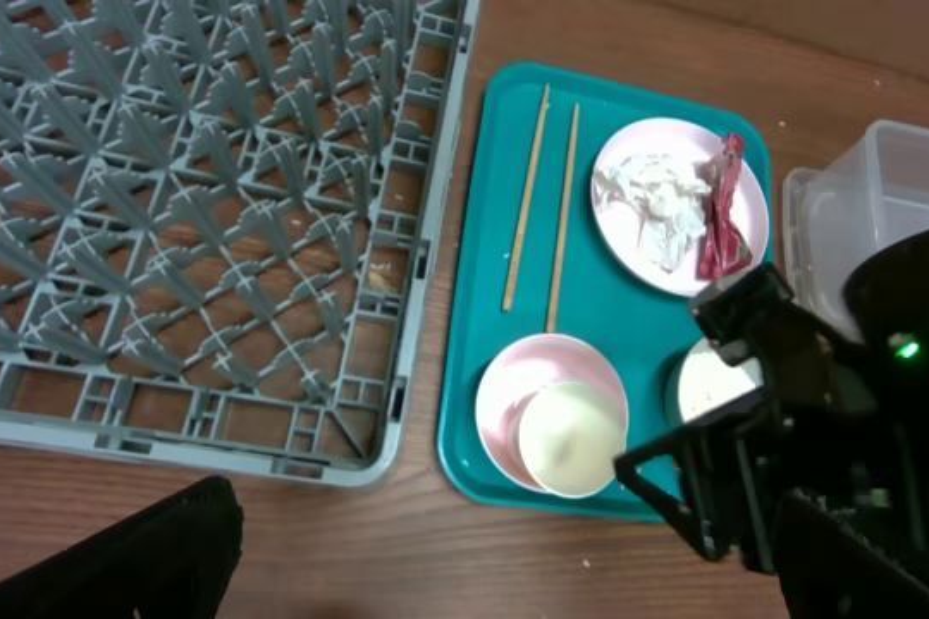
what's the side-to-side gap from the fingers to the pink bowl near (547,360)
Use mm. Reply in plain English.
About 30 mm to the right, I think.

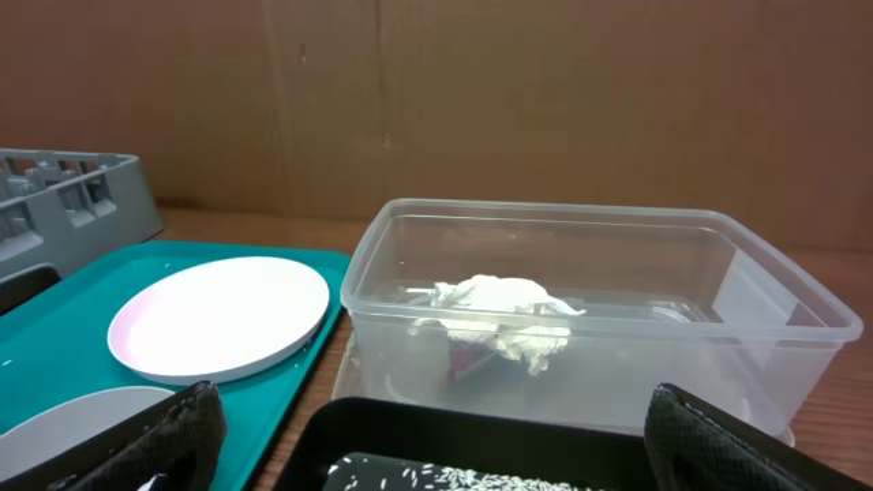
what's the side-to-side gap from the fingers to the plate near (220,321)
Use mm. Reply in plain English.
About 200 mm to the left, I think.

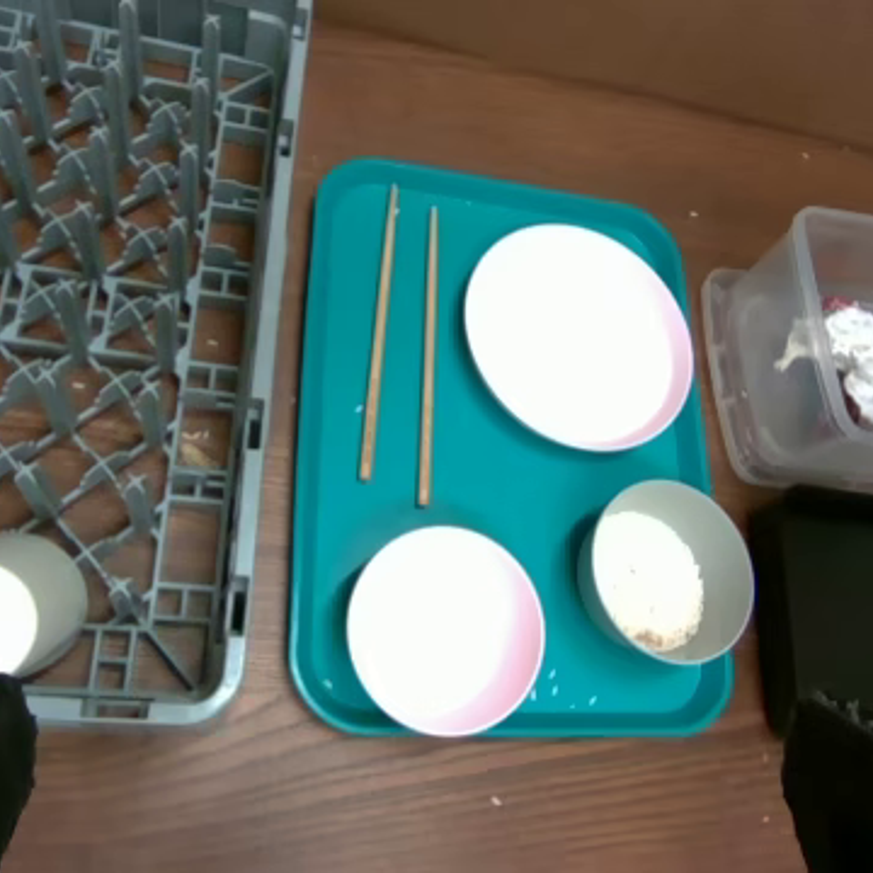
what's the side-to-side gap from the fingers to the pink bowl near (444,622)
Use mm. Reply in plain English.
About 20 mm to the right, I think.

